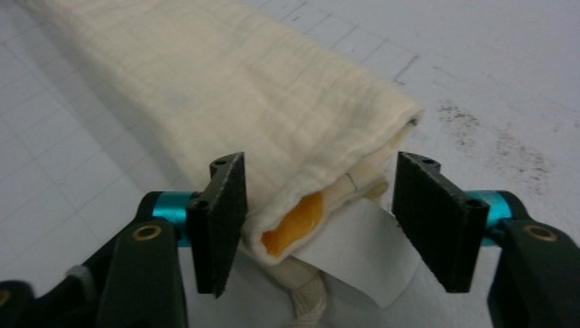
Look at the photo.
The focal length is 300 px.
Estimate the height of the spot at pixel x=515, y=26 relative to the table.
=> about 0 mm
